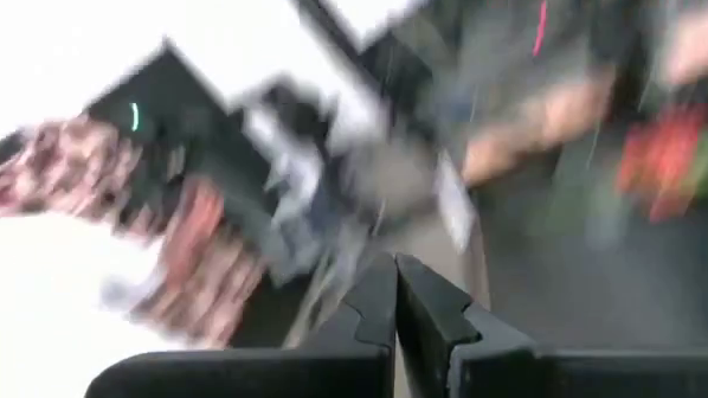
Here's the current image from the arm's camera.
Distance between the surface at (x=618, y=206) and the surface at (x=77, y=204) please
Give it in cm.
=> 221.6 centimetres
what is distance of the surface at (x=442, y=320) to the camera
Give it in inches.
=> 2.6 inches
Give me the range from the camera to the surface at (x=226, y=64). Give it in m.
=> 2.604 metres
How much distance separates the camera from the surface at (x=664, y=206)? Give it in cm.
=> 54.8 centimetres
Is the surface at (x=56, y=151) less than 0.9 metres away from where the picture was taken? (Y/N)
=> N
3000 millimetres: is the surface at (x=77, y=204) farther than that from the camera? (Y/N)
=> N
